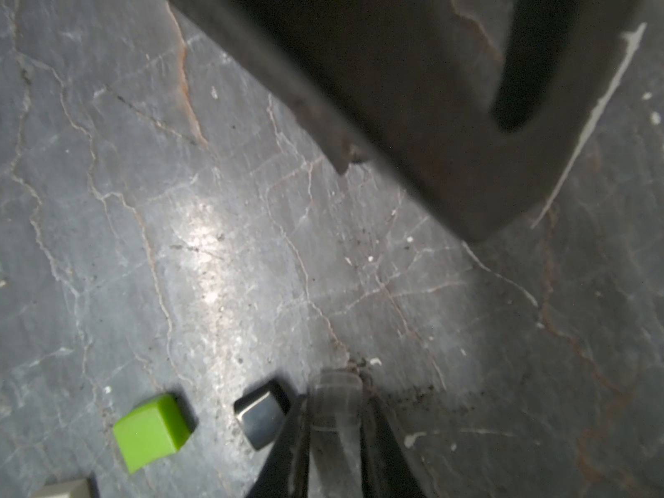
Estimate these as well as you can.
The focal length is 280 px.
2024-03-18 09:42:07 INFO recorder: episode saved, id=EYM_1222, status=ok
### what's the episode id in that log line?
EYM_1222

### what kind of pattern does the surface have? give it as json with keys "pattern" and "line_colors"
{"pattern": "marble-like veins", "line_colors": ["white", "reddish brown"]}

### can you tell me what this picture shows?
a close view of a shiny grey veined surface with a few small blocks on it, gripper fingers around something see-through at the bottom, and a big dark blurry object across the top.

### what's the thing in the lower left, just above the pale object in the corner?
it's a small bright green block.

### Depth to the green cap near (149, 430), please.
Approx. 9.4cm

